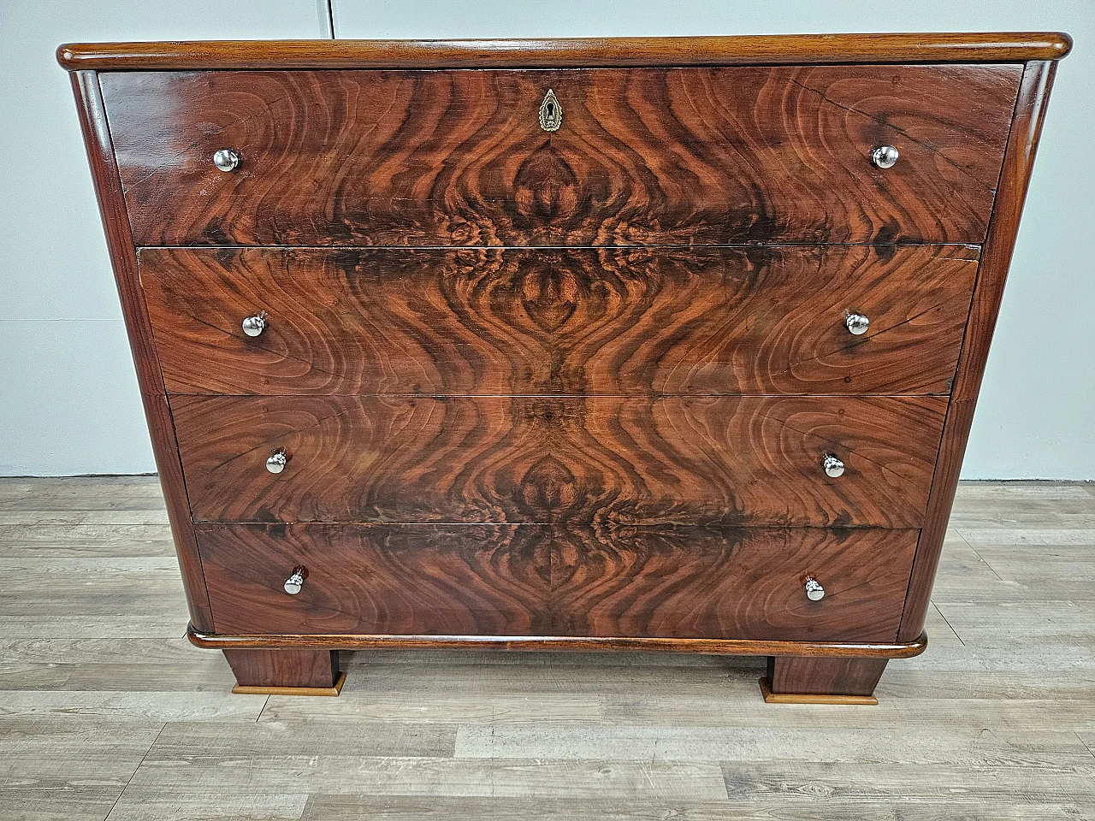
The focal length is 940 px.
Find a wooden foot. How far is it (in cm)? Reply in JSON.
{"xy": [821, 680], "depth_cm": 140.6}
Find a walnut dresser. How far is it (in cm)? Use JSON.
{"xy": [564, 332], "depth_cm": 119.2}
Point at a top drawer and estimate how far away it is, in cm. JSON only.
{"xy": [567, 171], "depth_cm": 112.0}
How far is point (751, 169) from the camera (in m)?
1.11
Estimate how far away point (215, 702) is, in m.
1.42
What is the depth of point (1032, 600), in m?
1.65
